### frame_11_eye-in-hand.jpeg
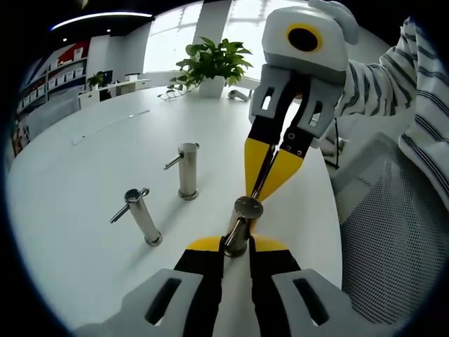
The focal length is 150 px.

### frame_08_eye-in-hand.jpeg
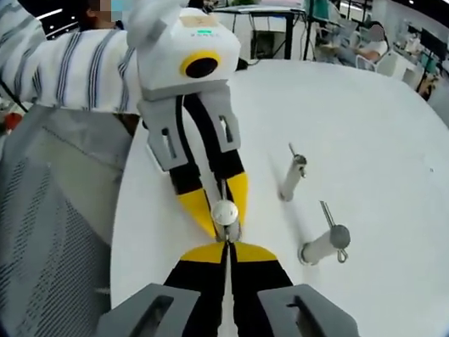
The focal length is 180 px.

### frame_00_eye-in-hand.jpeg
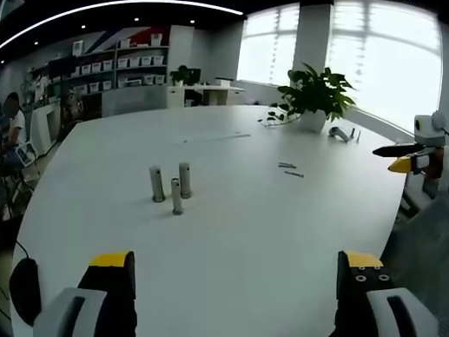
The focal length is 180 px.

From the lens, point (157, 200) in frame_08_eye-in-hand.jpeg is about 199 mm away.
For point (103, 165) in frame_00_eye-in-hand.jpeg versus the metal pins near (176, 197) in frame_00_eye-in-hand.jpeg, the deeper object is point (103, 165) in frame_00_eye-in-hand.jpeg.
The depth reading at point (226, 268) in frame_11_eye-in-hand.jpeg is 112 mm.
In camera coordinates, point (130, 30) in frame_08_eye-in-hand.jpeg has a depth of 80 mm.
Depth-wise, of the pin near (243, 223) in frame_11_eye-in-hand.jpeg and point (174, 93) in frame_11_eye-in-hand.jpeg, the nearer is the pin near (243, 223) in frame_11_eye-in-hand.jpeg.
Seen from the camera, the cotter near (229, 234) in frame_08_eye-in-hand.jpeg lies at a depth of 129 mm.
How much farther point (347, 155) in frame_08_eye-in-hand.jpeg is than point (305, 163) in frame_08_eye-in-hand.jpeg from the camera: 80 mm.
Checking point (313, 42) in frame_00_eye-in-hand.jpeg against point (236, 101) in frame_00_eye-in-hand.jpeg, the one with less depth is point (313, 42) in frame_00_eye-in-hand.jpeg.
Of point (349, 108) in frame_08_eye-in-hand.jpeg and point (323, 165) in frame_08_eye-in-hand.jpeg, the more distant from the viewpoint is point (349, 108) in frame_08_eye-in-hand.jpeg.
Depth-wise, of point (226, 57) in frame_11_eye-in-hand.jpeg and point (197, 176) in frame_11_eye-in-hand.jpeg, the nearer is point (197, 176) in frame_11_eye-in-hand.jpeg.
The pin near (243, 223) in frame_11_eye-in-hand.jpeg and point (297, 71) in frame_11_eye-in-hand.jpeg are 139 mm apart.
